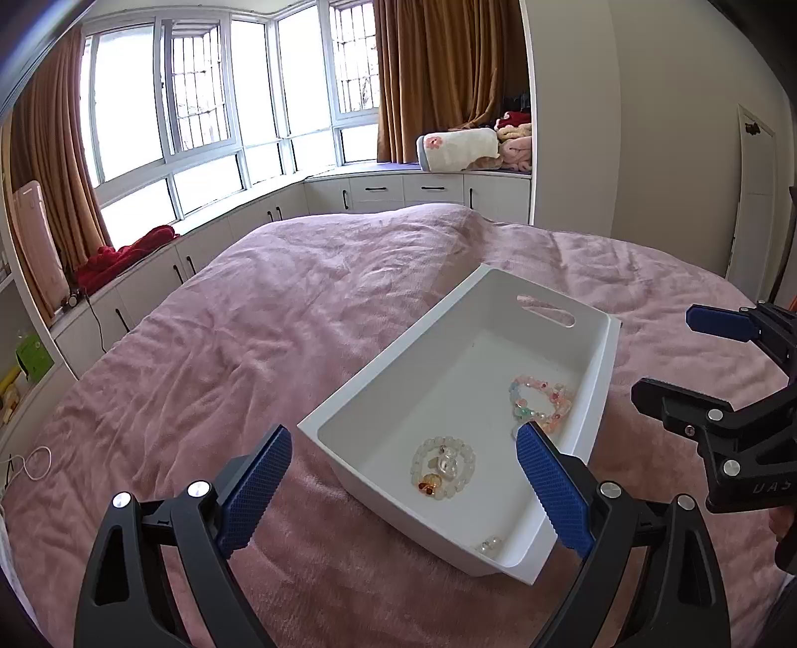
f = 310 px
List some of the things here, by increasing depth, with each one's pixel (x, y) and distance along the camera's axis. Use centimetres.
clear crystal earring: [490, 547]; 21.2 cm
white plastic tray: [452, 372]; 36.4 cm
red cloth: [514, 118]; 129.3 cm
pink blanket: [516, 153]; 131.1 cm
white rolled blanket: [454, 151]; 136.6 cm

